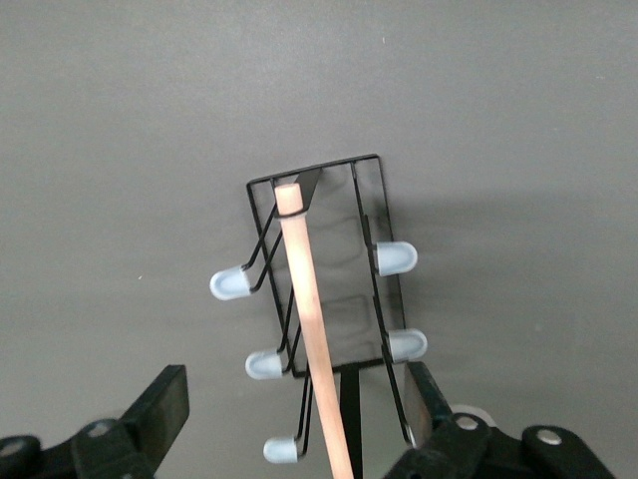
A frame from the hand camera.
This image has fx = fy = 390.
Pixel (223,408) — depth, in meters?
Roughly 0.46m from the viewpoint.
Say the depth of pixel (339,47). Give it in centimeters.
I'd estimate 34cm.
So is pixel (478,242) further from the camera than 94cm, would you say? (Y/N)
N
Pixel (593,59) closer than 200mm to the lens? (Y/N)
N
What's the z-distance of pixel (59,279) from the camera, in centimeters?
42cm, roughly.
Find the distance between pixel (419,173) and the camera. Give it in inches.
About 15in.
